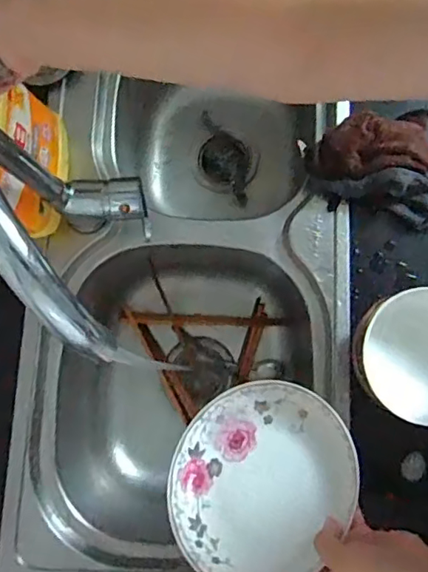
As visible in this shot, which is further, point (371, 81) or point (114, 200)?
point (114, 200)

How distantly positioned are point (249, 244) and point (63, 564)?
400mm

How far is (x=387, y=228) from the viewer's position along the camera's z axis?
637 millimetres

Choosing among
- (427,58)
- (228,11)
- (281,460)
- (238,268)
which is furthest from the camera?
(238,268)

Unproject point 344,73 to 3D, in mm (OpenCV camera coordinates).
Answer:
(78, -127, 313)

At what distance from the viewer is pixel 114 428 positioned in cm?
81.5

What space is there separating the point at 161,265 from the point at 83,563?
38.0 centimetres

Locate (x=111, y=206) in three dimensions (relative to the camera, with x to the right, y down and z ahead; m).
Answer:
(-0.108, -0.085, 0.575)

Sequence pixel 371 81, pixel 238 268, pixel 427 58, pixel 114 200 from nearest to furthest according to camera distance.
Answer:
pixel 427 58 → pixel 371 81 → pixel 114 200 → pixel 238 268

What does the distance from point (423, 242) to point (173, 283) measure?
361mm

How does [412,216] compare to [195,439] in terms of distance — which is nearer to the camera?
[195,439]

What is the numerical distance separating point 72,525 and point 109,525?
0.394ft

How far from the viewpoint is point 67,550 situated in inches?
24.50

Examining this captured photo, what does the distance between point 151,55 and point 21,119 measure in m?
0.236

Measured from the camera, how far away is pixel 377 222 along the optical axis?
25.08 inches

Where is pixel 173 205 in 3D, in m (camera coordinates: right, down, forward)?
(-0.061, -0.124, 0.826)

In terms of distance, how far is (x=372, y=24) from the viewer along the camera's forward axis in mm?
284

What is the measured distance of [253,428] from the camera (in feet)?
1.775

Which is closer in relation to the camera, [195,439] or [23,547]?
[195,439]

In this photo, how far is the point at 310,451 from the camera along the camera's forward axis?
19.88 inches

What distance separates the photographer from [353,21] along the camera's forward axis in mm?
289

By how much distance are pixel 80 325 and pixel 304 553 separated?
0.268m

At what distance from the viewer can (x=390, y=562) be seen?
0.412 m
